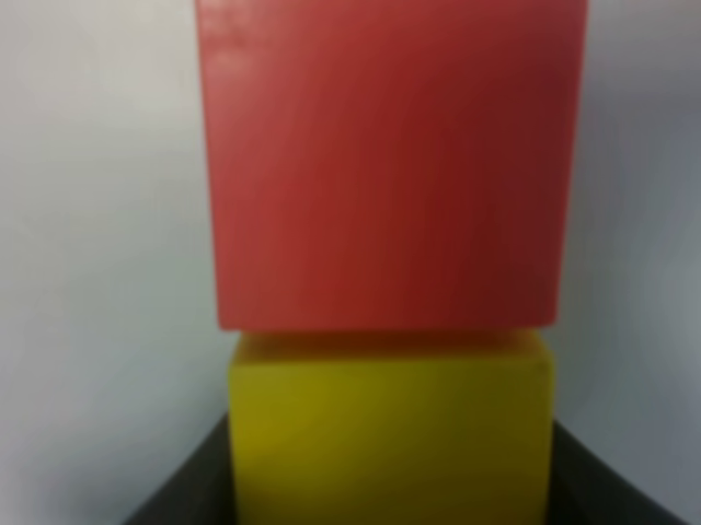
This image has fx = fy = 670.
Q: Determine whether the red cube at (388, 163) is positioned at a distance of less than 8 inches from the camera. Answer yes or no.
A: yes
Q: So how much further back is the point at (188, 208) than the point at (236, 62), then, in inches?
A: 1.7 inches
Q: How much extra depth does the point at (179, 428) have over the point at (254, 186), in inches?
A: 2.0 inches
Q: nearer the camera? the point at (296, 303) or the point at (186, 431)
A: the point at (296, 303)
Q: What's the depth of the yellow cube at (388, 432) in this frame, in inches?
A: 3.8 inches
